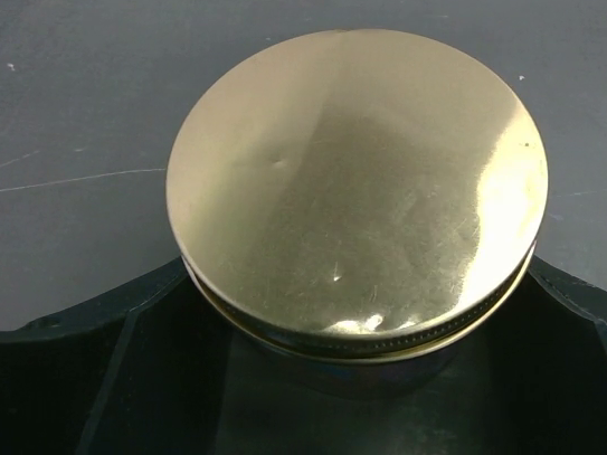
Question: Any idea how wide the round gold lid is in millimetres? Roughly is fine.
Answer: 77 mm

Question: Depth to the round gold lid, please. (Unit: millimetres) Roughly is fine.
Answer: 90 mm

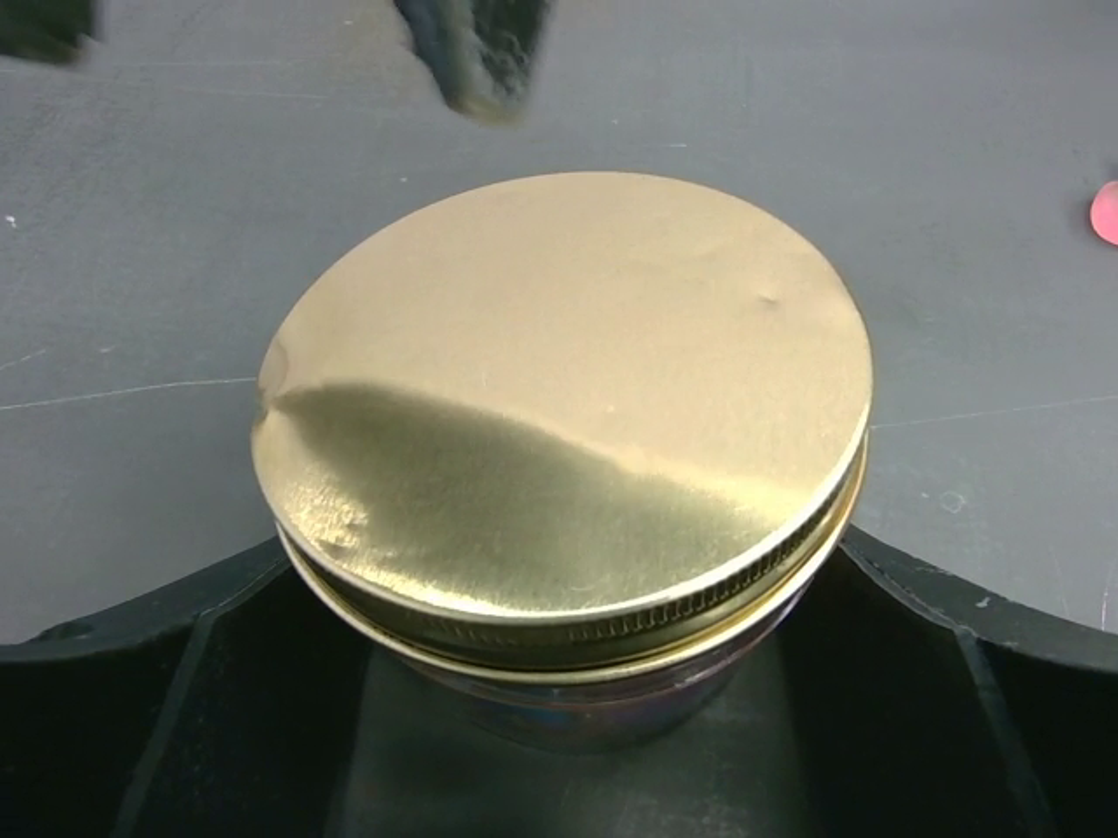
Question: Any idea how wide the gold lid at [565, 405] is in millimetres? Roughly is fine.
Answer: 76 mm

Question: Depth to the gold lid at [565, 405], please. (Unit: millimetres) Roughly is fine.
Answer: 85 mm

